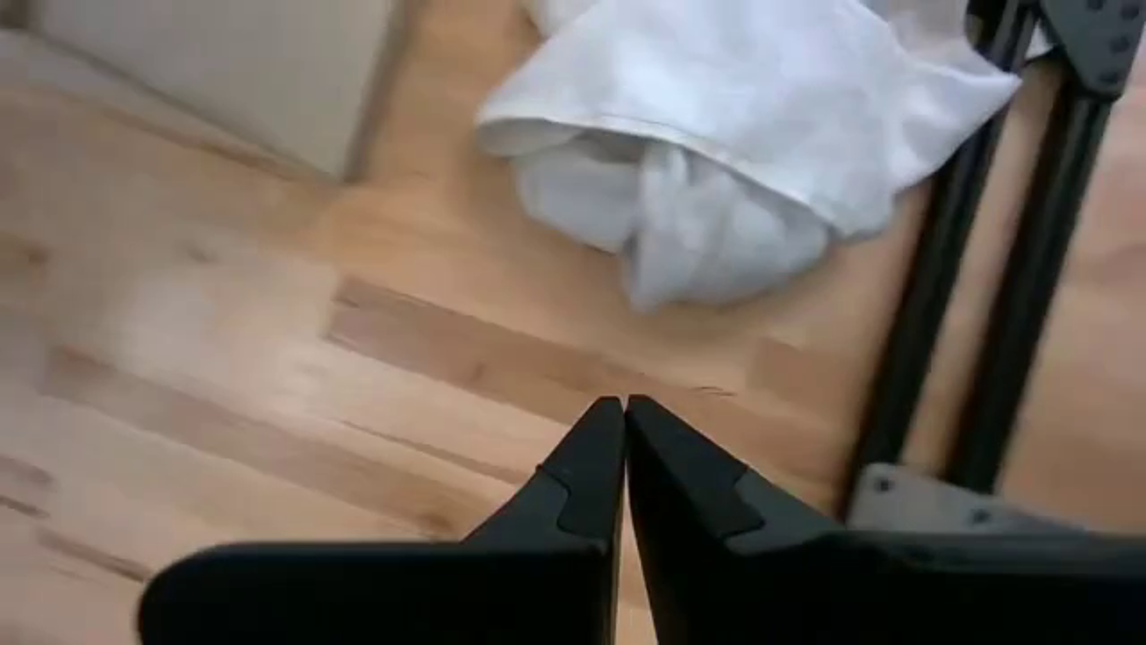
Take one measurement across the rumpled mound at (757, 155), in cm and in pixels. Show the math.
Real size ≈ 25.7 cm
Edge pixels: (496, 155), (949, 155)
Size in the image = 949 - 496 = 453 px
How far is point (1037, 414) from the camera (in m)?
0.338
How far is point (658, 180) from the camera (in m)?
0.279
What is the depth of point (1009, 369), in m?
0.330
